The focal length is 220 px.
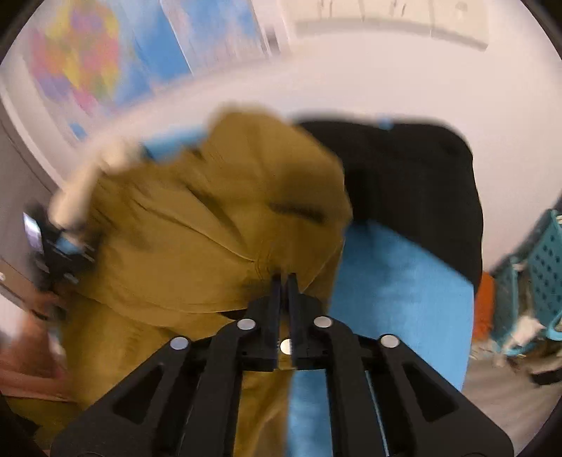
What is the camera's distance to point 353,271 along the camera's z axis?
0.602 feet

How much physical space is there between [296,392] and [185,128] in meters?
0.46

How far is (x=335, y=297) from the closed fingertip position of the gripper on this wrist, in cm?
7.0

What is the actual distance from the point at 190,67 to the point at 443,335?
1.501 feet

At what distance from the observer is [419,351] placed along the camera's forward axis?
0.13 meters

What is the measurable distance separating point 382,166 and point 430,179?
2.06 inches

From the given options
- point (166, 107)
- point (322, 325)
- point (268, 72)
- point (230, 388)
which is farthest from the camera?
point (166, 107)

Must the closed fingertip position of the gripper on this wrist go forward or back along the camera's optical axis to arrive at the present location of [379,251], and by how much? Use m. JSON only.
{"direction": "forward", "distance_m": 0.055}

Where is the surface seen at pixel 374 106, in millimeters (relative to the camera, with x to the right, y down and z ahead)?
(128, -166, 238)

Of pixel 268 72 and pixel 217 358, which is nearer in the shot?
pixel 217 358

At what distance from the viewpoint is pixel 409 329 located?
14.4 centimetres

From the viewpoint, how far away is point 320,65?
211mm

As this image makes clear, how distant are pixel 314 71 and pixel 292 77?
3.3 centimetres

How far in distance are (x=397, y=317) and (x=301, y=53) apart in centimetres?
30.7

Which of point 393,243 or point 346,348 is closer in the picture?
point 346,348

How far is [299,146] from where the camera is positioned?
0.16 meters

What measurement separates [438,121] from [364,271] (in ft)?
0.78

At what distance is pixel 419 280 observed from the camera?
16.1cm

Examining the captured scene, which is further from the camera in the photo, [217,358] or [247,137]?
[247,137]

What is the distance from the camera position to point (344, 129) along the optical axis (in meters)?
0.23

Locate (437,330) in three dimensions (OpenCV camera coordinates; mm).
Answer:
(136, 87, 134)

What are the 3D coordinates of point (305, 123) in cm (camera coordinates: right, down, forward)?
(3.4, -13.5, 25.4)

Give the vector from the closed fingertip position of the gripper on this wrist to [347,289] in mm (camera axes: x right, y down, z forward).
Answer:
(59, 16, 48)

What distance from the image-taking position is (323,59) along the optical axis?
0.20m

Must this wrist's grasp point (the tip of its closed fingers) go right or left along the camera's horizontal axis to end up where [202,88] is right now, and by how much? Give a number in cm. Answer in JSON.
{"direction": "left", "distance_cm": 12.7}

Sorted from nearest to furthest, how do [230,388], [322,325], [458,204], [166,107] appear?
[230,388] < [322,325] < [458,204] < [166,107]

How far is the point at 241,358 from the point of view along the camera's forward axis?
6.7cm
